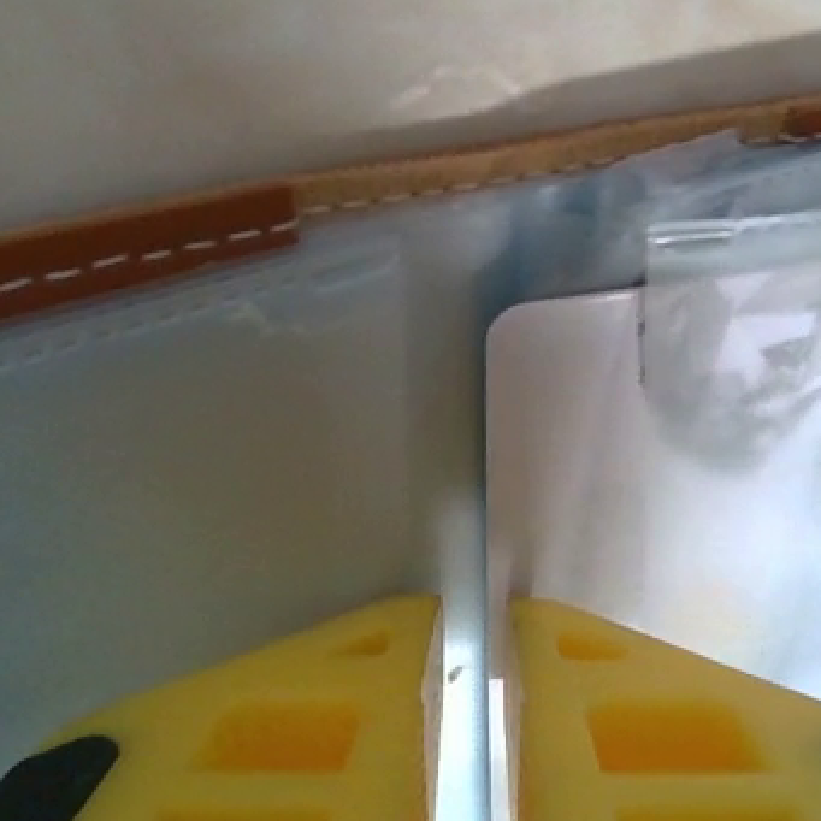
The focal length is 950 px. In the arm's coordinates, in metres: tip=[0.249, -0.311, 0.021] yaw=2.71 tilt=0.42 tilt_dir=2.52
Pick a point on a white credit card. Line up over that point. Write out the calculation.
White credit card: at (771, 434)
Spot straight below the gripper: (458, 613)
Error right in the picture ≈ 0.029 m
Error up in the picture ≈ 0.020 m
Picture right, in the arm's axes = (cos(yaw), sin(yaw)) = (cos(2.71), sin(2.71)) = (-0.908, 0.418)
Picture up, in the arm's axes = (-sin(yaw), cos(yaw)) = (-0.418, -0.908)
Move = error right * picture right + error up * picture up = 0.029 * (-0.908, 0.418) + 0.020 * (-0.418, -0.908) = (-0.035, -0.006) m
New position = tip + move = (0.249, -0.311) + (-0.035, -0.006) = (0.214, -0.317) m
Length of the move = sqrt((-0.035)^2 + (-0.006)^2) = 0.036 m
Lined up to begin with (within 0.02 m)? 0.036 >= 0.02, so no
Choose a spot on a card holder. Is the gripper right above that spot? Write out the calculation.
Card holder: at (25, 270)
Spot straight below the gripper: (458, 613)
Error right in the picture ≈ -0.031 m
Error up in the picture ≈ 0.046 m
Picture right, in the arm's axes = (cos(yaw), sin(yaw)) = (cos(2.71), sin(2.71)) = (-0.908, 0.418)
Picture up, in the arm's axes = (-sin(yaw), cos(yaw)) = (-0.418, -0.908)
Move = error right * picture right + error up * picture up = -0.031 * (-0.908, 0.418) + 0.046 * (-0.418, -0.908) = (0.009, -0.055) m
New position = tip + move = (0.249, -0.311) + (0.009, -0.055) = (0.258, -0.366) m
Length of the move = sqrt(0.009^2 + (-0.055)^2) = 0.056 m
Lined up (within 0.02 m)? 0.056 >= 0.02, so no
